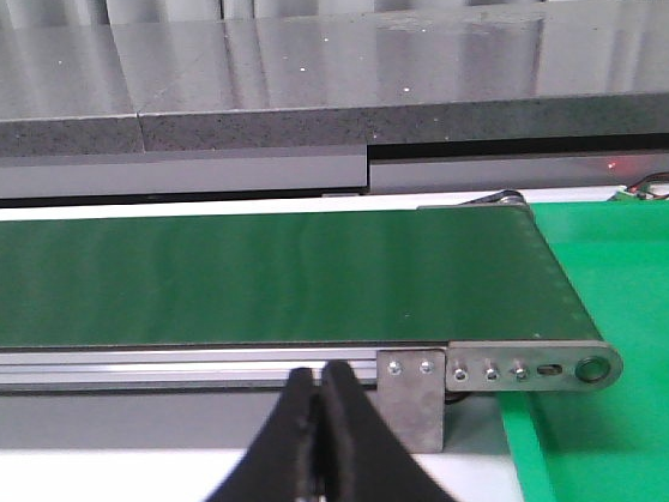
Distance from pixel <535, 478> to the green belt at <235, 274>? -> 19.2 centimetres
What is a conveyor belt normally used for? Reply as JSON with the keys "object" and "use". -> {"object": "conveyor belt", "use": "moving items from one place to another"}
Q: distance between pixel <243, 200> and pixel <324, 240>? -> 25.7 centimetres
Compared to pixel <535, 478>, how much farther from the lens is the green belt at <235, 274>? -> 8.1 centimetres
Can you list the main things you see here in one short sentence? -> I see a conveyor with a dark green belt and a metal frame, a grey speckled slab behind it, a bright green surface on the right, and a dark pointed shape at the bottom.
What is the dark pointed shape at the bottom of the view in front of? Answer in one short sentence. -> It is in front of the metal side of the conveyor.
